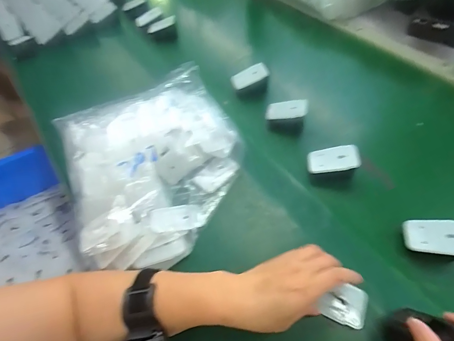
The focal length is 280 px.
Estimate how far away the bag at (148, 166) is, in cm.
43.7
